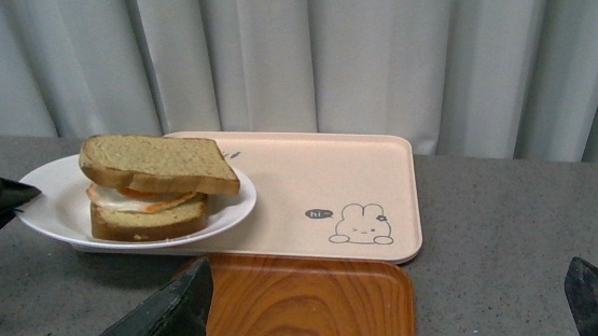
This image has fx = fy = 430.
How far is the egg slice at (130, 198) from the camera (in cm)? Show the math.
Actual size ~ 8.6 cm
Endpoints: (87, 195), (179, 203)
Apparent size = sqrt((179 - 87)**2 + (203 - 195)**2) = 92 px
Distance from the camera = focal length * actual size / apparent size = 430 * 8.6 / 92 = 40.2 cm
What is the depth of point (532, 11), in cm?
51.8
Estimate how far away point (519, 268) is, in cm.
42.5
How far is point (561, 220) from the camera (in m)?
0.492
